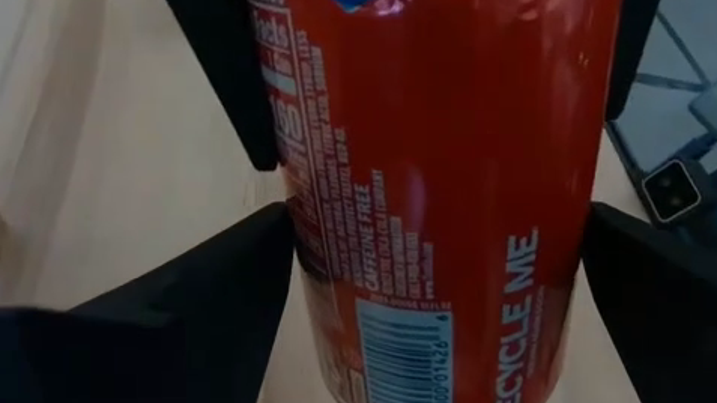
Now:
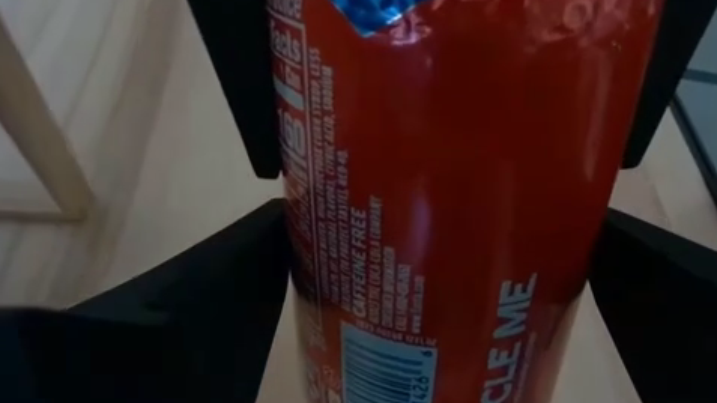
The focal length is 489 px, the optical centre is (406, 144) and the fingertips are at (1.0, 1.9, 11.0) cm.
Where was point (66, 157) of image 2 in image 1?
out of view
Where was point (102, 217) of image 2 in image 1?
[20, 251]
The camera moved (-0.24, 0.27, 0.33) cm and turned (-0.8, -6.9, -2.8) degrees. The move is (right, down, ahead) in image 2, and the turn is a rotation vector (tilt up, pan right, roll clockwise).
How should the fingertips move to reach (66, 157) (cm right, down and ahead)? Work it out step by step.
Same point in image 1: out of view, so can't triangulate
Depth: about 24.8 cm
Right of the camera: about -17.4 cm
Down from the camera: about 0.6 cm
Offset = (right, down, depth) - fingertips = (-17.4, 0.6, 24.8) - (1.0, 1.9, 11.0) = (-18.4, -1.3, 13.8) cm
Is that point where the fingertips would close? no
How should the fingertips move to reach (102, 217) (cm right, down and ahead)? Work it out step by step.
Same point in image 1: (20, 251)
Lens distortion: small
Without the rotation = (20, 251) rotated by (0.8, 6.9, 2.8) degrees = (104, 219)
Disparity in x = 104 - 102 = 2 px, too small to triangulate
Depth: about 28.1 cm
Right of the camera = (x - centre x) * depth / focal length = (102 - 406) * 28.1 / 489 = -17.5 cm
Down from the camera = (y - centre y) * depth / focal length = (217 - 144) * 28.1 / 489 = 4.2 cm
Offset = (right, down, depth) - fingertips = (-17.5, 4.2, 28.1) - (1.0, 1.9, 11.0) = (-18.5, 2.3, 17.1) cm
Is that point where the fingertips would close? no
